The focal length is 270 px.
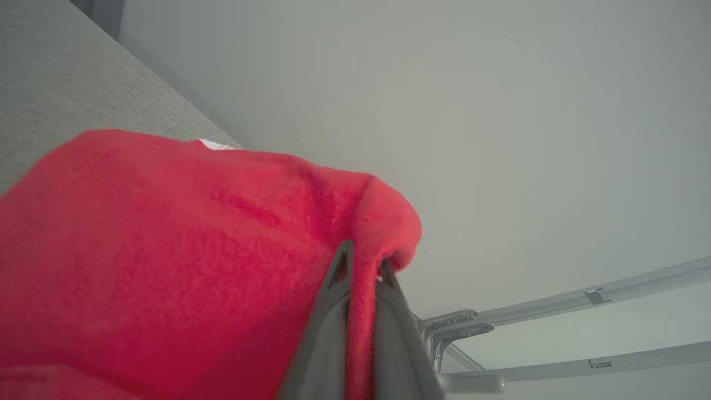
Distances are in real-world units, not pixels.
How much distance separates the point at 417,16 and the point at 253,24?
0.23m

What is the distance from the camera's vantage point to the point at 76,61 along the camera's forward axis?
0.18 meters

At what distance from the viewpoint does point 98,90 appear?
184 mm

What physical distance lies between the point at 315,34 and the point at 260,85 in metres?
0.12

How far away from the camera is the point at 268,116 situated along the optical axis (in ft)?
1.53

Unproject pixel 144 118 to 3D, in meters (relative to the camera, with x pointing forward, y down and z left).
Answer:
(0.209, -0.081, 0.164)

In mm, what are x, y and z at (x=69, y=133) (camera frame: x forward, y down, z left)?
(157, -54, 171)

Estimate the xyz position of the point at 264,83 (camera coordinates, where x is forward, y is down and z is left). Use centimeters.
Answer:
(43.4, -22.2, 14.4)

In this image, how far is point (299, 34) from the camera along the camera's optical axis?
380 millimetres

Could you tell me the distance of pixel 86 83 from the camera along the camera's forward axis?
7.08 inches

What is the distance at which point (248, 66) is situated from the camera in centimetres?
42.4

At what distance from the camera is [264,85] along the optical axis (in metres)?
0.44

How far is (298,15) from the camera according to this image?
0.37 m

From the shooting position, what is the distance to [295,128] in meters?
0.47

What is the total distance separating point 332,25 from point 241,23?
139mm
